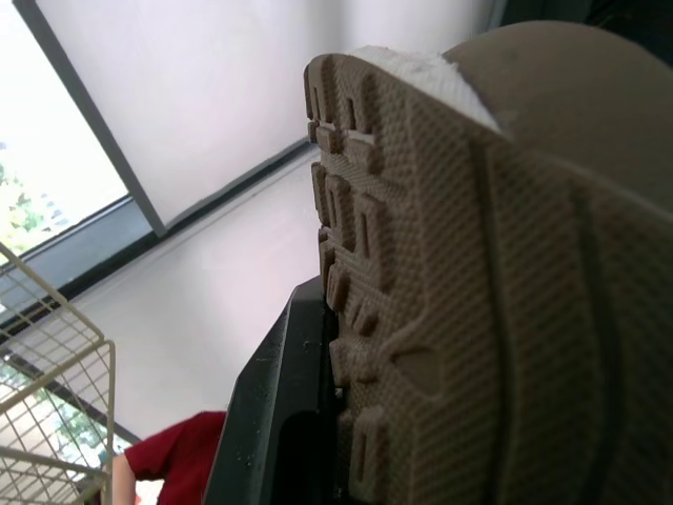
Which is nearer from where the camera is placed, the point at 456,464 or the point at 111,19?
the point at 456,464

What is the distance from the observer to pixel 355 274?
6.7 cm

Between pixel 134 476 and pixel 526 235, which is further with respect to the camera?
pixel 134 476

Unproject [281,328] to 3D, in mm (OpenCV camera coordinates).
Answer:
(-10, 13, 73)

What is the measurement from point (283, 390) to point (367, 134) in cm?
4.1

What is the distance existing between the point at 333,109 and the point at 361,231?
0.02m

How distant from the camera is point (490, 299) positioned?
0.164 feet

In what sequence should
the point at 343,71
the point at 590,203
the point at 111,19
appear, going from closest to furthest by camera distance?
the point at 590,203 < the point at 343,71 < the point at 111,19

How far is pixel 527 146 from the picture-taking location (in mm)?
47

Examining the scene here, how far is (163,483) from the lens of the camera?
0.84 m

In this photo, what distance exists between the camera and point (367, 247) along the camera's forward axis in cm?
6.4

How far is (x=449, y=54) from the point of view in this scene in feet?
0.23

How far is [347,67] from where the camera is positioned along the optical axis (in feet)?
0.21

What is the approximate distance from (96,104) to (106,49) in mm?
120

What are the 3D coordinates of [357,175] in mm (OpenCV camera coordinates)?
(3, -12, 68)

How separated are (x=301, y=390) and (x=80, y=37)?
928 mm

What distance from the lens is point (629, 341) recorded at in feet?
0.15

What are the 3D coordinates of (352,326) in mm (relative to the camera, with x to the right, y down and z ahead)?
(2, 12, 66)

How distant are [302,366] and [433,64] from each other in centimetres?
5.1

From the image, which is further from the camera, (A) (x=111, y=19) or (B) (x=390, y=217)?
(A) (x=111, y=19)

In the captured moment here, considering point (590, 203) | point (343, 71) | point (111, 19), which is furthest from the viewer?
point (111, 19)

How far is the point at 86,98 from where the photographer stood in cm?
83.0
